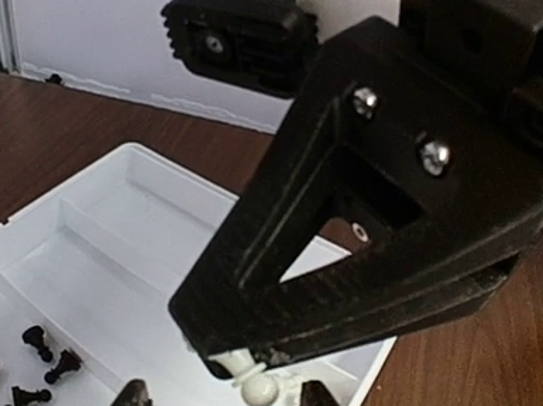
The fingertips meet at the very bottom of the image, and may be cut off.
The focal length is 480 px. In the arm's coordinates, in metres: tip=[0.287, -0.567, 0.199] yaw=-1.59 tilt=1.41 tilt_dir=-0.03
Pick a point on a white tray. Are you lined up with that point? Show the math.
White tray: pixel (88, 265)
Spot straight below the gripper: (226, 401)
Error right in the picture ~ -0.098 m
Error up in the picture ~ 0.193 m
Picture right, in the arm's axes = (cos(yaw), sin(yaw)) = (cos(-1.59), sin(-1.59)) = (-0.019, -1.000)
Picture up, in the arm's axes = (-sin(yaw), cos(yaw)) = (1.000, -0.019)
Move = error right * picture right + error up * picture up = -0.098 * (-0.019, -1.000) + 0.193 * (1.000, -0.019) = (0.195, 0.094) m
Target = tip + move = (0.287, -0.567) + (0.195, 0.094) = (0.482, -0.473) m
Length of the move = sqrt(0.195**2 + 0.094**2) = 0.216 m
Lined up (within 0.02 m)? 0.216 >= 0.02, so no
